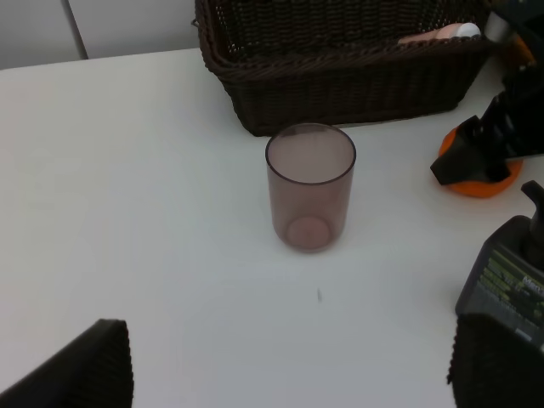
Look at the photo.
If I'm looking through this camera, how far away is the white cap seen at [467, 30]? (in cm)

about 51.2 centimetres

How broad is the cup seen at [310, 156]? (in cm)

about 6.4 centimetres

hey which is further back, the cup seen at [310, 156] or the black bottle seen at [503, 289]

the cup

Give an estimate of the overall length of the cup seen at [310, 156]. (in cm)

about 10.9 centimetres

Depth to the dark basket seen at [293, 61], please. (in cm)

about 46.7 centimetres

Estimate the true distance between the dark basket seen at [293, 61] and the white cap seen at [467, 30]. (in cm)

about 18.3 centimetres

